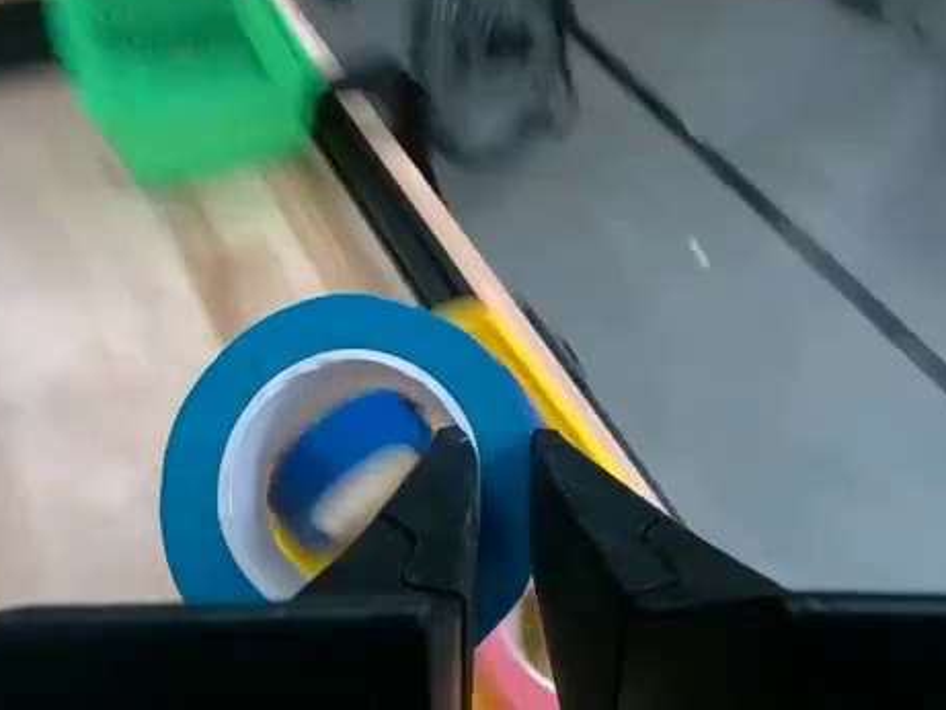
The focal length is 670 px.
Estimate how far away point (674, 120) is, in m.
1.971
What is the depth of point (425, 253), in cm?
33.4
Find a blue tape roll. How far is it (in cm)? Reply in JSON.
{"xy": [251, 388], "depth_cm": 10.9}
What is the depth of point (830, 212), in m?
1.786
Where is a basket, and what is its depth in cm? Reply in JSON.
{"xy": [195, 74], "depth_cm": 41.5}
